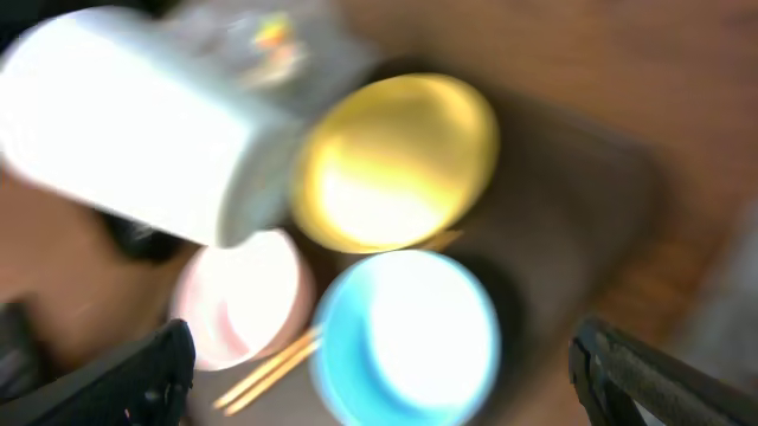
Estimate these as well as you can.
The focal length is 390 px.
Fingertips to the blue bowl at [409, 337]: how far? 207 millimetres.
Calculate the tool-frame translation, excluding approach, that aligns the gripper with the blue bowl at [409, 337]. Right: 25 millimetres, down: 137 millimetres.
